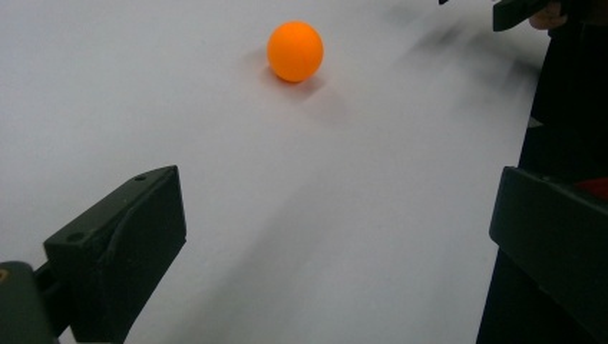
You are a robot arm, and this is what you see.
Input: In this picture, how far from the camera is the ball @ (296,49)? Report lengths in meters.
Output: ~0.206 m.
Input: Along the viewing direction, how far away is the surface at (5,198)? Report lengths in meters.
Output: ~0.142 m.
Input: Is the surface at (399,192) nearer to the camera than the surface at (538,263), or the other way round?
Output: The surface at (538,263).
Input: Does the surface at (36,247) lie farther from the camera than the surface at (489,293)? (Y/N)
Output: N.
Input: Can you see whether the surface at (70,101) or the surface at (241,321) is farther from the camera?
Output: The surface at (70,101).
